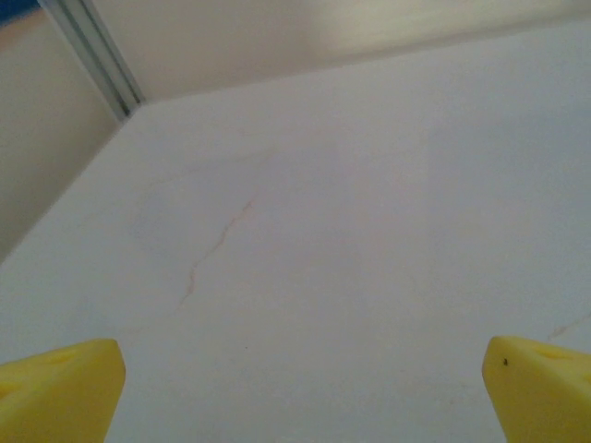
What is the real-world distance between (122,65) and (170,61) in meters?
0.068

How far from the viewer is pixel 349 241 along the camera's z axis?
0.223 metres

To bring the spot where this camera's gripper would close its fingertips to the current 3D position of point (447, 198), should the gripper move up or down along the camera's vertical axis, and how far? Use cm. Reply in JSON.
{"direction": "up", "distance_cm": 4.9}

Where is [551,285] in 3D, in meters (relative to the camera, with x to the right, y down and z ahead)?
(0.123, 0.031, 0.172)

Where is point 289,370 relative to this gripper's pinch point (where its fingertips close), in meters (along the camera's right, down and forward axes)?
(-0.005, 0.037, 0.082)

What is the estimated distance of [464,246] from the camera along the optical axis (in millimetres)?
200

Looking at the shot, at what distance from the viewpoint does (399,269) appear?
0.658ft

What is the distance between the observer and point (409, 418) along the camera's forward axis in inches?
5.81

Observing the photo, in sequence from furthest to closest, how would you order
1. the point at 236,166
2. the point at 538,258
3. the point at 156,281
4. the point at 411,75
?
1. the point at 411,75
2. the point at 236,166
3. the point at 156,281
4. the point at 538,258

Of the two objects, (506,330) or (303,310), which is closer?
(506,330)

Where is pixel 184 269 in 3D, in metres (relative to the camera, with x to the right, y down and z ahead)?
(-0.075, 0.032, 0.242)

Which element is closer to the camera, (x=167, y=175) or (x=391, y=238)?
(x=391, y=238)

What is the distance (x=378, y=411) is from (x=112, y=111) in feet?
1.609

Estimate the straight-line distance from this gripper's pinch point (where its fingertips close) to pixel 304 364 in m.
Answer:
0.089

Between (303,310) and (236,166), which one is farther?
(236,166)

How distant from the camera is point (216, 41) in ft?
1.417

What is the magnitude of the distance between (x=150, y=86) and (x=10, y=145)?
18.8cm

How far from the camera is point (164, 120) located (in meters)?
0.427

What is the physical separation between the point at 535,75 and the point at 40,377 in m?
0.376

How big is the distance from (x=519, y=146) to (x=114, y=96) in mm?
476

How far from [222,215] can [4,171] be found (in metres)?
0.239

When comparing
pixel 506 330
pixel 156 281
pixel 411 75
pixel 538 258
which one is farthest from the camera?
pixel 411 75

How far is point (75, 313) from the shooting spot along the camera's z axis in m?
0.238

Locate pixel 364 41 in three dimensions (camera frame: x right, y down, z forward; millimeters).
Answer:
(78, -206, 414)

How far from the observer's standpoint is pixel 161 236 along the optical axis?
27.3cm

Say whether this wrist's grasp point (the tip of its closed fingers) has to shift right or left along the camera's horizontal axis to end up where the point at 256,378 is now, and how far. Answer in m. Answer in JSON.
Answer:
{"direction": "left", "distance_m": 0.021}

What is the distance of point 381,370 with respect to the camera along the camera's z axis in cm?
16.4
